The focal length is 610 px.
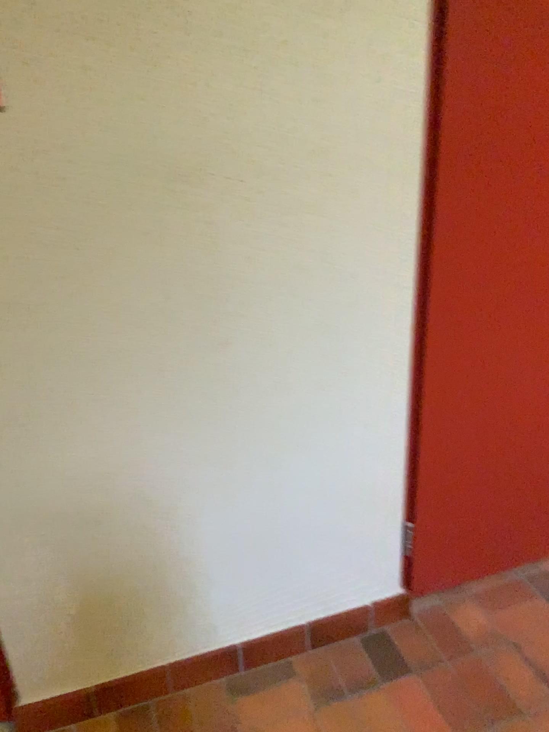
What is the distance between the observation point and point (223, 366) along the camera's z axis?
4.49 feet

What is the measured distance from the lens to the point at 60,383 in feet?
4.19

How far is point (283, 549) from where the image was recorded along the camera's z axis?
162cm

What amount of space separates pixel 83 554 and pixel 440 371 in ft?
3.28

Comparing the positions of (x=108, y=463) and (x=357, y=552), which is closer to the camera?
(x=108, y=463)

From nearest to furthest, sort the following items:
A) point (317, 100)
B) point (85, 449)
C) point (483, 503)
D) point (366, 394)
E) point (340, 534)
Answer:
point (317, 100) < point (85, 449) < point (366, 394) < point (340, 534) < point (483, 503)

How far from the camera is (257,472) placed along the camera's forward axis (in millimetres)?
1500

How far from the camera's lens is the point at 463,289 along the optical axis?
4.93 feet

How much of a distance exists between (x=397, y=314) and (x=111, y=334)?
2.16 ft

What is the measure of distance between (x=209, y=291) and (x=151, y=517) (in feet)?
1.88

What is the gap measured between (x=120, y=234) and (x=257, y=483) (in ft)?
2.27

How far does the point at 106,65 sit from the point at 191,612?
1.31m

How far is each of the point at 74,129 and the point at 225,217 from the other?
0.33m

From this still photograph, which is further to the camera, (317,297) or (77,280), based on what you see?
(317,297)

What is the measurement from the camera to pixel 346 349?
4.73 feet

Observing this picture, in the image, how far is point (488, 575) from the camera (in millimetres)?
1956

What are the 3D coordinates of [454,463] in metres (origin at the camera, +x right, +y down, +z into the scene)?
(0.51, 0.30, 1.72)

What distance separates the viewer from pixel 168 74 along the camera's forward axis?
1.11 metres

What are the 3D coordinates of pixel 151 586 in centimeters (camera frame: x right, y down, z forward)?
(-31, 58, 154)

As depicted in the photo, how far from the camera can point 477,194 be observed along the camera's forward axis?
4.65 feet

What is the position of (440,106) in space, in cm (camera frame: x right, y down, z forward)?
(36, -55, 132)

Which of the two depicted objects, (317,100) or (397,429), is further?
(397,429)

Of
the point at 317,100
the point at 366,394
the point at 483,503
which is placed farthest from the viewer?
the point at 483,503
